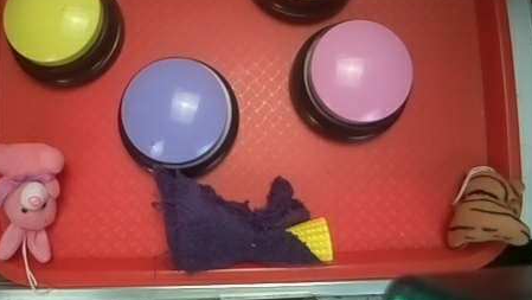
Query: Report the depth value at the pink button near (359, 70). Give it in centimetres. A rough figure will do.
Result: ~26cm
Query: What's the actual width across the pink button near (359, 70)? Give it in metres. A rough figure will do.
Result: ~0.07m
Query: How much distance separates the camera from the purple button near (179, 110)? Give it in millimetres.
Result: ~258mm
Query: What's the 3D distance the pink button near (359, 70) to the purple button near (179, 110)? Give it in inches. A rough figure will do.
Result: ~5in
